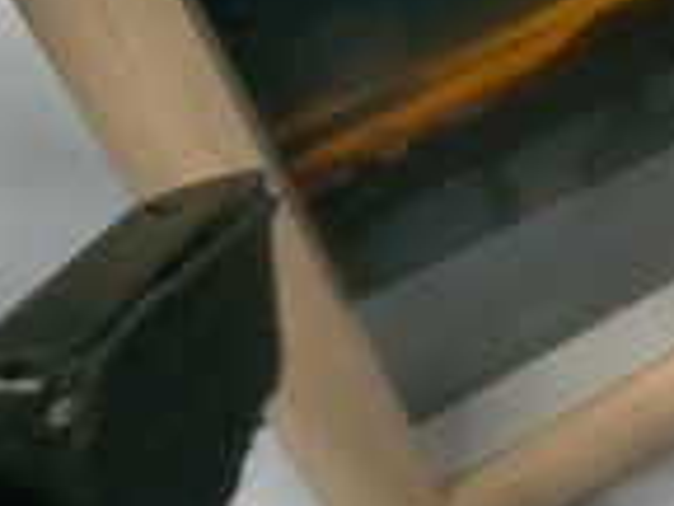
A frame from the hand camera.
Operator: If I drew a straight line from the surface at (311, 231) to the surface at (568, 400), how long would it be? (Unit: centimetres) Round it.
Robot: around 5 centimetres
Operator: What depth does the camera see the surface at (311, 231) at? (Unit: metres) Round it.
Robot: around 0.13 metres
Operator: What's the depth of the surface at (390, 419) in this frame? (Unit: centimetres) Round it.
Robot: around 15 centimetres
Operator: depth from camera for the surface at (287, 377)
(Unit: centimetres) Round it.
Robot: around 13 centimetres
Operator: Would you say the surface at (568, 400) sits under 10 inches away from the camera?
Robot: yes
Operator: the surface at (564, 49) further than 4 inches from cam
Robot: yes
